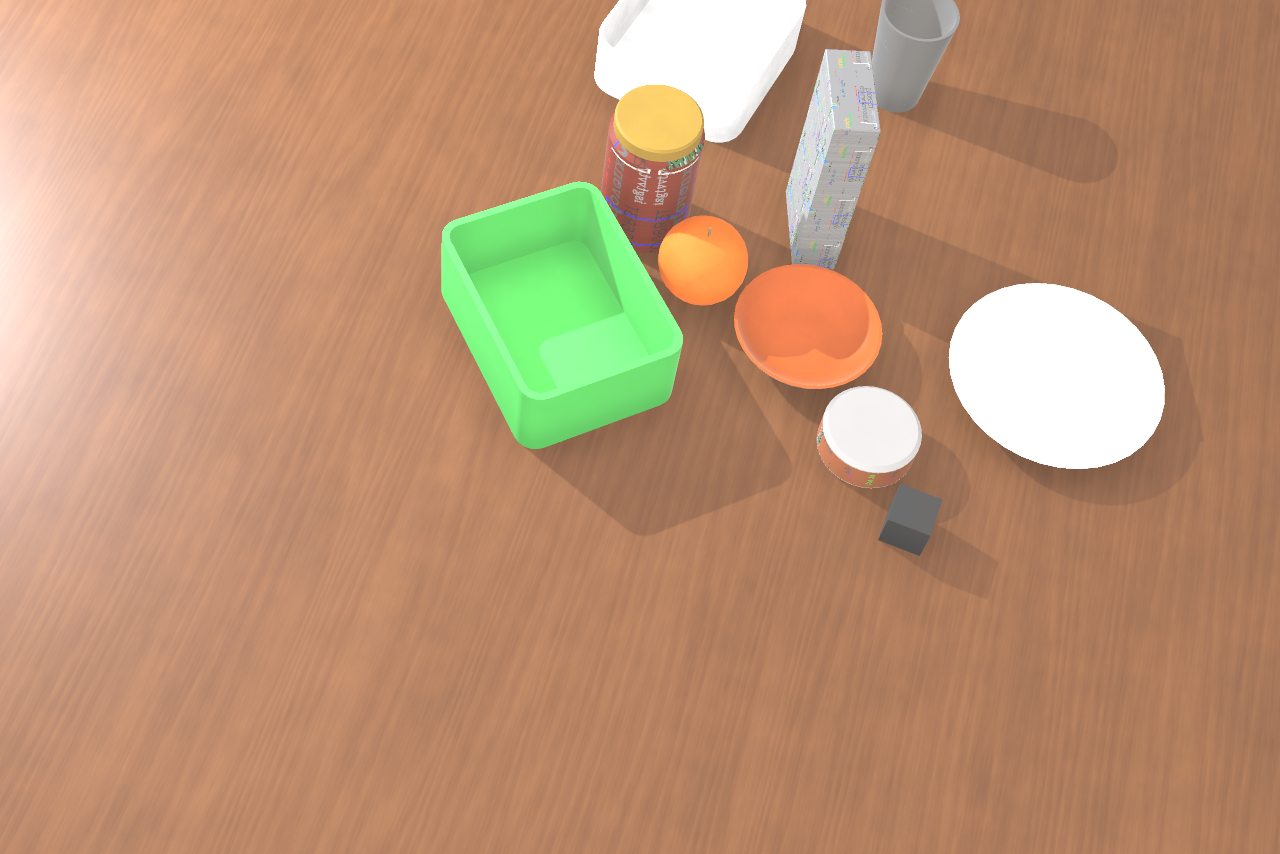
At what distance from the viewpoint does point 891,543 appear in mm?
1424

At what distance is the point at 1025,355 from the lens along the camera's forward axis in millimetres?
1535

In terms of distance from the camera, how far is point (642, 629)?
136.4 cm

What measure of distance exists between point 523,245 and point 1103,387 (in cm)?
53.1

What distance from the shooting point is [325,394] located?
1445 millimetres

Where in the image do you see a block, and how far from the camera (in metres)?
(910, 519), 1.398 metres

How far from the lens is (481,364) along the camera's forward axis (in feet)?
4.80

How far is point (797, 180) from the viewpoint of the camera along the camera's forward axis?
61.05 inches

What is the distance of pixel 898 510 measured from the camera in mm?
1402

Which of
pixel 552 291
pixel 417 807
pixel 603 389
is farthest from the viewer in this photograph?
pixel 552 291

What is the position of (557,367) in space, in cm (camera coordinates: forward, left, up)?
(147.9, 7.1, 5.1)

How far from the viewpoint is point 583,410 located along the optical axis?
1417 millimetres

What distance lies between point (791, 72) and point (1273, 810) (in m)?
0.81

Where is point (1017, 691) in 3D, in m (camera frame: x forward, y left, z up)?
(1.370, -0.302, -0.211)

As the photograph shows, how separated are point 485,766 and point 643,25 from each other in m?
0.78

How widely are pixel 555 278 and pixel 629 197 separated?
0.10 meters

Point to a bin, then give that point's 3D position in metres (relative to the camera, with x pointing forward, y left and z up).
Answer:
(559, 314), at (1.507, 0.071, 0.099)

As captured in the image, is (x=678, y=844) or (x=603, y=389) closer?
(x=678, y=844)

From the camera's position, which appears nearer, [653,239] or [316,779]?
[316,779]
